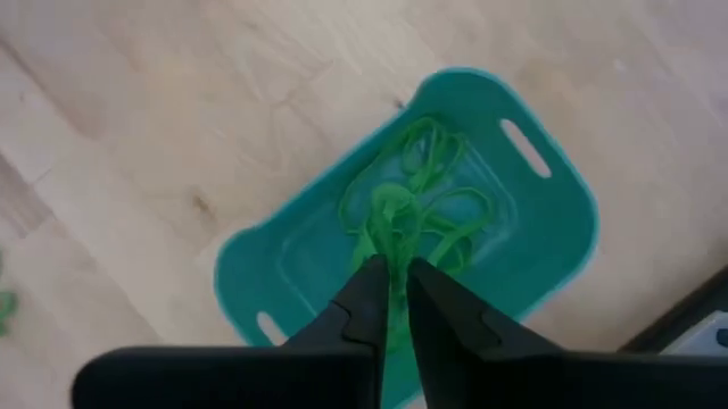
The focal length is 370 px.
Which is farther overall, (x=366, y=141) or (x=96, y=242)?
(x=96, y=242)

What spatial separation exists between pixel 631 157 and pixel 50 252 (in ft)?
1.142

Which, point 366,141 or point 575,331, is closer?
point 366,141

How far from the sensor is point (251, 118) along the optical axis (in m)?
0.215

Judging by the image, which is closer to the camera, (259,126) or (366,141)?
(366,141)

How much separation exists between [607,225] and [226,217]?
0.221 metres

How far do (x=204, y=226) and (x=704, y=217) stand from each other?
0.288 m

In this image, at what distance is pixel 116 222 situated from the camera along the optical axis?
22.1 cm

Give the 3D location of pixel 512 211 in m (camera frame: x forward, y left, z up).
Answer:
(0.205, -0.082, -0.003)

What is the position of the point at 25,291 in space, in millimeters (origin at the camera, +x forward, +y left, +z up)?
(225, 208, -52)

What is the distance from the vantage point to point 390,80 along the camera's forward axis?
211 millimetres

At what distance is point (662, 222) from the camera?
0.208 metres

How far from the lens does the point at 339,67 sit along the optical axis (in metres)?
0.212

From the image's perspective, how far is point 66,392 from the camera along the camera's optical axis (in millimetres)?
226

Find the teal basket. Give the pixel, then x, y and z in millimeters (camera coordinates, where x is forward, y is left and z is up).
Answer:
(546, 216), at (180, -89, -5)

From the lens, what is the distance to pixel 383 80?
21.1cm

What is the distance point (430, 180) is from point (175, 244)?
155 mm

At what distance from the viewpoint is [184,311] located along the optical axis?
221 mm
